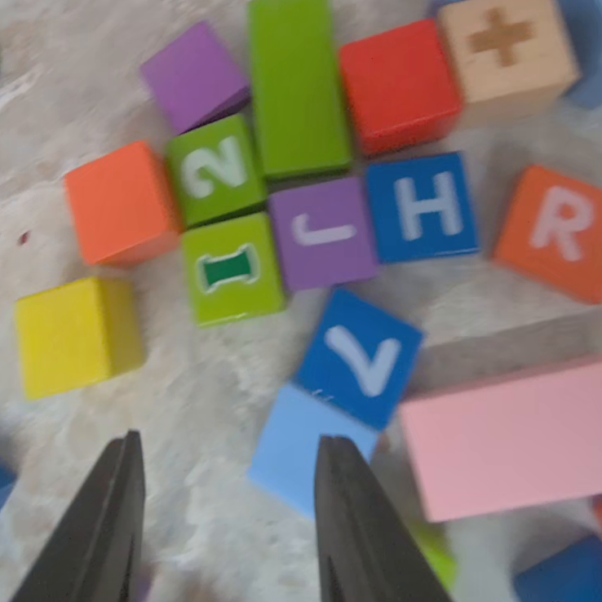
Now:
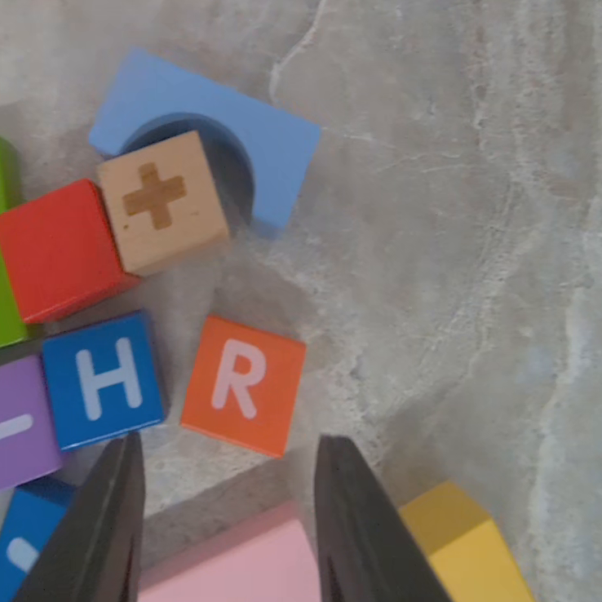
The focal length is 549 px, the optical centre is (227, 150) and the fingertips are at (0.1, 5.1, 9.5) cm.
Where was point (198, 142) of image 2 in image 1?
out of view
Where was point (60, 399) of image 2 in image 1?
[381, 217]
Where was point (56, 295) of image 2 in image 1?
[396, 117]
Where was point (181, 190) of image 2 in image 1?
[528, 34]
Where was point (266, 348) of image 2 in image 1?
[595, 200]
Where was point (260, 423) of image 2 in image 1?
[583, 268]
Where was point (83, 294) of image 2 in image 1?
[424, 118]
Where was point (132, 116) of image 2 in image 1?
out of view
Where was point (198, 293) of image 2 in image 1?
[507, 151]
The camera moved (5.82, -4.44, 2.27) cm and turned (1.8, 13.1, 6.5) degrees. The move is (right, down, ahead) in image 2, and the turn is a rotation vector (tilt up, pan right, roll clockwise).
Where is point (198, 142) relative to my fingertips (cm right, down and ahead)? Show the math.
Same point in image 1: out of view, so can't triangulate
Depth by eye ≈ 15.7 cm
Right of the camera = (x − centre x) × depth ÷ focal length = (198 − 227) × 15.7 ÷ 549 = -0.8 cm
Down from the camera = (y − centre y) × depth ÷ focal length = (142 − 150) × 15.7 ÷ 549 = -0.2 cm
Offset = (right, down, depth) − fingertips = (-0.8, -0.2, 15.7) − (0.1, 5.1, 9.5) = (-0.9, -5.3, 6.2) cm
Between the fingers? no
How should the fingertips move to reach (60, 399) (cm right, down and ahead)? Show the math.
Same point in image 1: (381, 217)
Lens distortion: small
Corrected for the turn = (381, 217) rotated by (-1.8, -13.1, -6.5) degrees = (259, 221)
Shift in x = 259 − 60 = 199 px
Pixels from centre = 259 − 227 = 32 px
Depth = (focal length × move right − pixels from centre × move ahead) ÷ shift = (549 × 5.82 − 32 × 2.27) ÷ 199 = (3195.18 − 72.64) ÷ 199 = 3122.54 ÷ 199 = 15.7 cm
Right of the camera ≈ -4.7 cm
Down from the camera ≈ 6.6 cm
Offset = (right, down, depth) − fingertips = (-4.7, 6.6, 15.7) − (0.1, 5.1, 9.5) = (-4.8, 1.5, 6.2) cm
Between the fingers? no
